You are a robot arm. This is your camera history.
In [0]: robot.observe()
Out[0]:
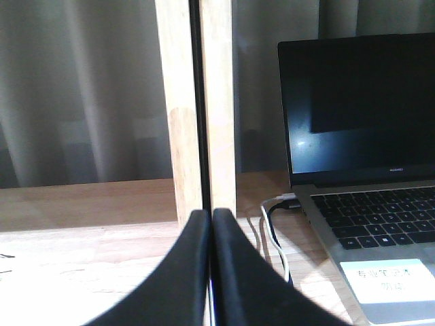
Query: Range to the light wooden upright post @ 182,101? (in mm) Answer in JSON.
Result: {"value_mm": 210}
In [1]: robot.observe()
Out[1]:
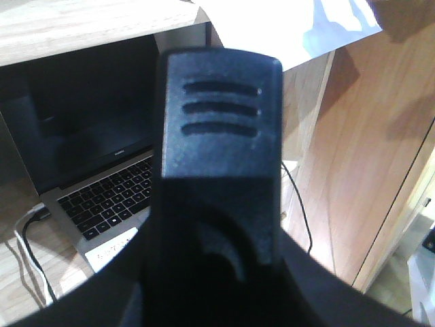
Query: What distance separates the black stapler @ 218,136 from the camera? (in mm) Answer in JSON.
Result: {"value_mm": 86}
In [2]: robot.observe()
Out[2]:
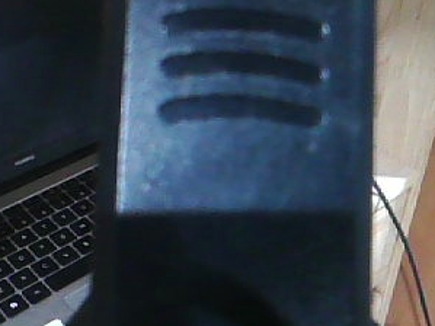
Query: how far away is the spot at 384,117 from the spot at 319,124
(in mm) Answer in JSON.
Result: {"value_mm": 667}
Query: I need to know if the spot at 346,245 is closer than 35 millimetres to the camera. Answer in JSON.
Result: {"value": false}
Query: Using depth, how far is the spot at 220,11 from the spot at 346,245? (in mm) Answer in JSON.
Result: {"value_mm": 33}
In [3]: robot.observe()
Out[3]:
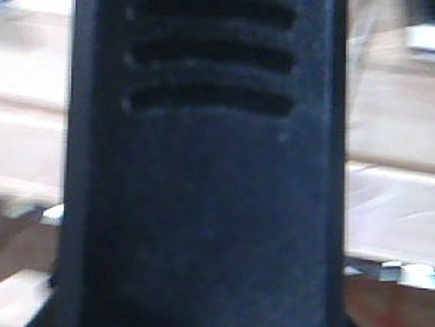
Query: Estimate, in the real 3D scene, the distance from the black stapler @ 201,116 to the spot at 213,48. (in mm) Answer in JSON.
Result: {"value_mm": 9}
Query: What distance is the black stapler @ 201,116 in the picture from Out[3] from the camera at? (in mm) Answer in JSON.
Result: {"value_mm": 92}
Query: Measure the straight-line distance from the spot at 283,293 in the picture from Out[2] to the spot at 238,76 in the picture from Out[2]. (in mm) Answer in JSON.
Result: {"value_mm": 27}
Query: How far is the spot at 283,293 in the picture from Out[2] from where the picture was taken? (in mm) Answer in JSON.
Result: {"value_mm": 85}
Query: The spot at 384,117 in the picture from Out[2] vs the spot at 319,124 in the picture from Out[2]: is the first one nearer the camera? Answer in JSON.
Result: {"value": false}
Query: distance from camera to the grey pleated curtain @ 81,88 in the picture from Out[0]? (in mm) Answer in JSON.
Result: {"value_mm": 579}
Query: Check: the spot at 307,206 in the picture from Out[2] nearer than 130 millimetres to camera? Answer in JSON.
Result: {"value": true}
